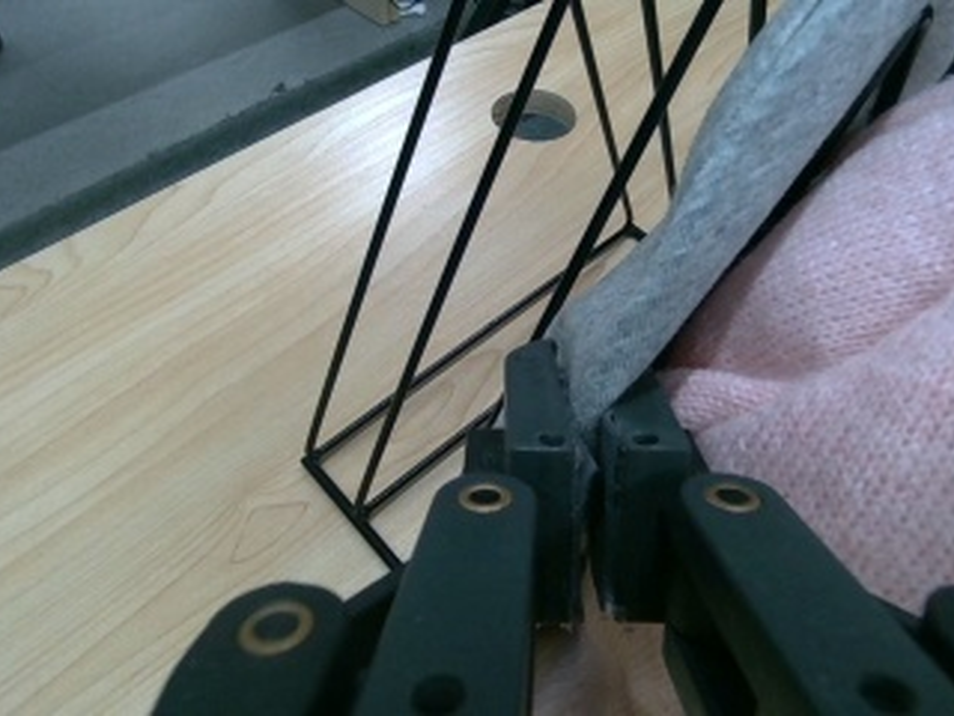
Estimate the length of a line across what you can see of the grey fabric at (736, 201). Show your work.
Real size ~ 1.3 cm
Edge pixels: (689, 166), (763, 222)
Size in the image = sqrt((763 - 689)**2 + (222 - 166)**2) = 93 px
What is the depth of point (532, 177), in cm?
34.2
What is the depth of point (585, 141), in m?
0.361
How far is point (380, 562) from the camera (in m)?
0.225
